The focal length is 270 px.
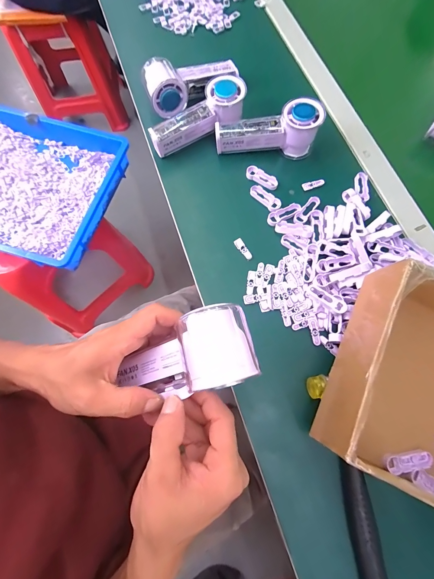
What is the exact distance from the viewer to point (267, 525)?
33.27 inches

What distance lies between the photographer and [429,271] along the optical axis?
26.4cm

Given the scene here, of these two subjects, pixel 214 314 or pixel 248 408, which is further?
pixel 248 408

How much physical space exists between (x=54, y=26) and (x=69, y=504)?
130.4cm

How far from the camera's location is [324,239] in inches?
14.59

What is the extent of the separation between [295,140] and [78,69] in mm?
1434

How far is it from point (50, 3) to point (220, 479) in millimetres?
1339

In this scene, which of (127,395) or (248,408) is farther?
(248,408)

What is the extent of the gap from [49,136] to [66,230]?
0.938ft

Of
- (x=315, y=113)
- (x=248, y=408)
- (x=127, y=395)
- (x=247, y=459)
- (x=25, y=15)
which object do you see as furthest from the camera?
(x=25, y=15)

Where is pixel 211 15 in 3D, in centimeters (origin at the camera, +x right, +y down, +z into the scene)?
(-1.1, -51.3, 51.0)

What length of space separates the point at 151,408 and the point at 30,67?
136.8 centimetres

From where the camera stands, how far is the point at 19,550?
0.688 feet

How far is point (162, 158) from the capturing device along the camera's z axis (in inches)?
16.65

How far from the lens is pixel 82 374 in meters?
0.222

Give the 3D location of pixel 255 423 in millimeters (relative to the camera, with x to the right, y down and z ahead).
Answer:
(45, 154, 313)

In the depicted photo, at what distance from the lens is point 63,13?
890mm

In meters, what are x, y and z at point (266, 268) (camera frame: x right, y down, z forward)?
(0.066, -0.029, 0.366)

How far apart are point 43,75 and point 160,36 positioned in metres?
0.984

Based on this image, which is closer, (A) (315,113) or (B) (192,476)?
(B) (192,476)

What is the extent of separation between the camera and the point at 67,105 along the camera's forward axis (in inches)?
44.58

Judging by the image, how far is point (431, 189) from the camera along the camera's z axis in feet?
3.262

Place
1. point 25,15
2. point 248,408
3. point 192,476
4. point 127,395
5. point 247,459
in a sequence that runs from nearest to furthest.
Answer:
point 192,476, point 127,395, point 248,408, point 247,459, point 25,15
